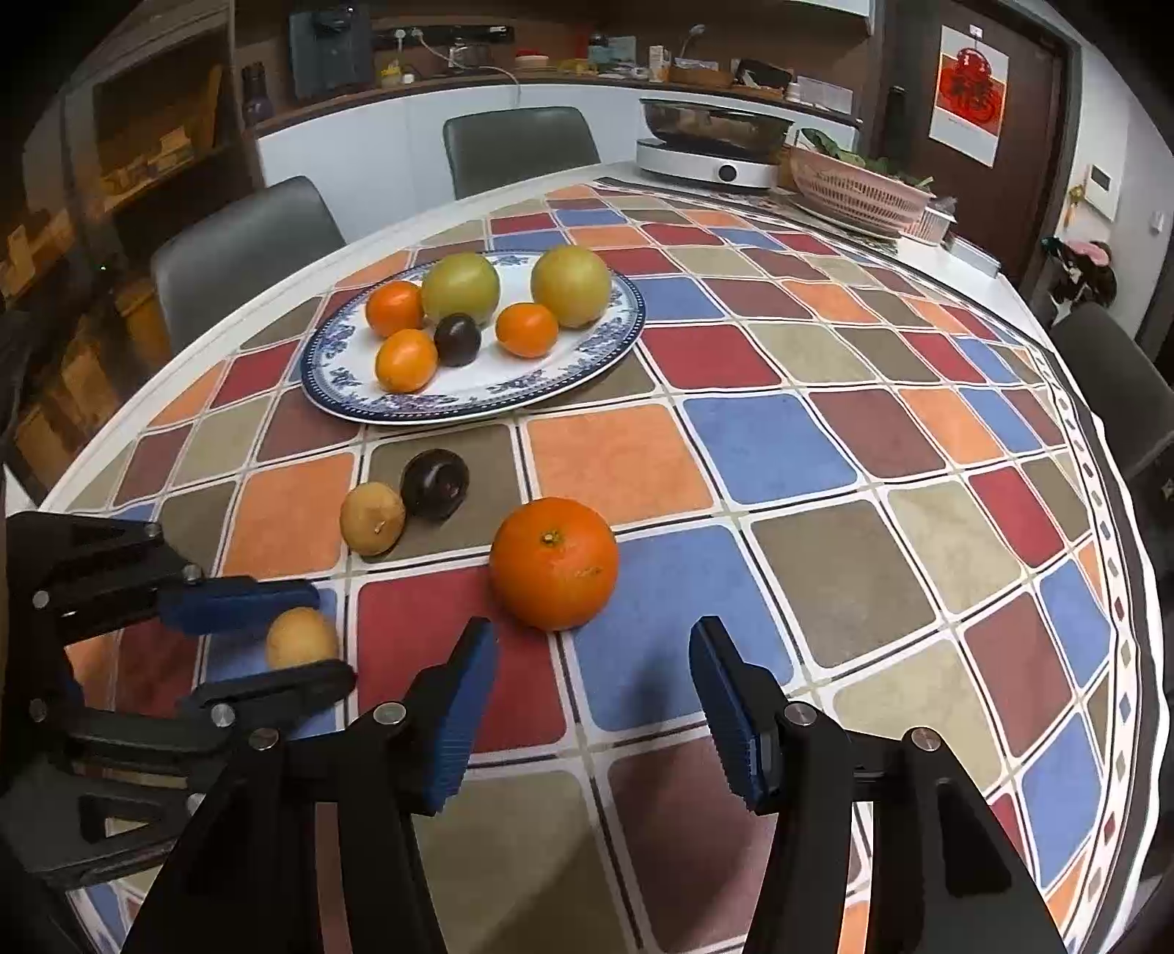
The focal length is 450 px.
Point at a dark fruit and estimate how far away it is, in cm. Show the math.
Location: (434, 485)
Endpoints: (425, 518), (443, 449)
Span in pixels = √((443 - 425)² + (518 - 449)²) = 71 px
True span ≈ 2.7 cm
Depth = focal length × true span / span in pixels = 450 × 2.7 / 71 = 17.1 cm
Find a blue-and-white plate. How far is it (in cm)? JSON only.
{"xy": [340, 382], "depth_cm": 21.6}
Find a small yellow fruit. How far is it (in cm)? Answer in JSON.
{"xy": [373, 511], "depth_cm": 14.8}
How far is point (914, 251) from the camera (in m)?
0.51
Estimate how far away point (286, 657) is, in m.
0.11
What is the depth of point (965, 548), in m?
0.16
